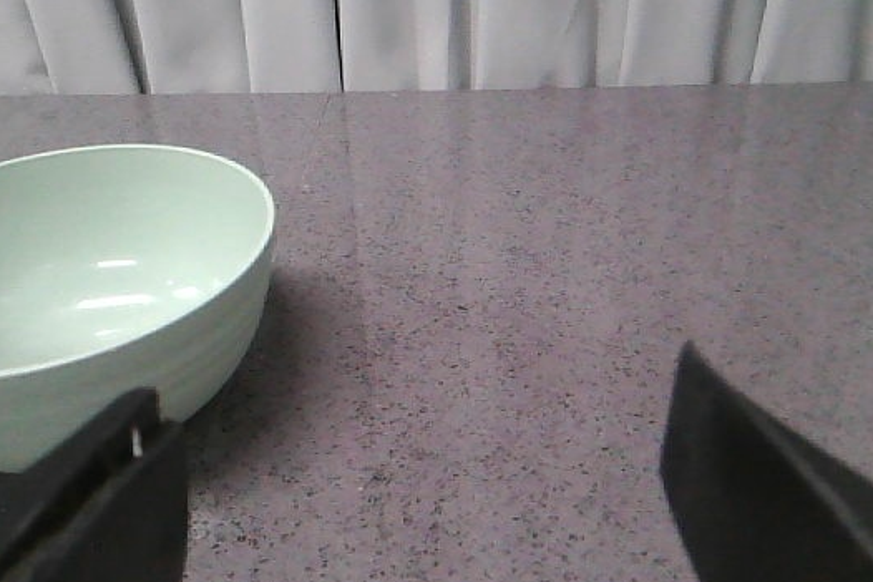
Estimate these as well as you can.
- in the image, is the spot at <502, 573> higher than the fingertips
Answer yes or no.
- no
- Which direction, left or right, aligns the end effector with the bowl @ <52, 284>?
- left
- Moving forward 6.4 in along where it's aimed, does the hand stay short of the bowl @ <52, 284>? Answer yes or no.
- yes
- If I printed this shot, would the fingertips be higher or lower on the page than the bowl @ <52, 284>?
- lower
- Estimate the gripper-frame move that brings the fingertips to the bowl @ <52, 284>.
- left: 7.9 in, down: 4.9 in, forward: 12.5 in
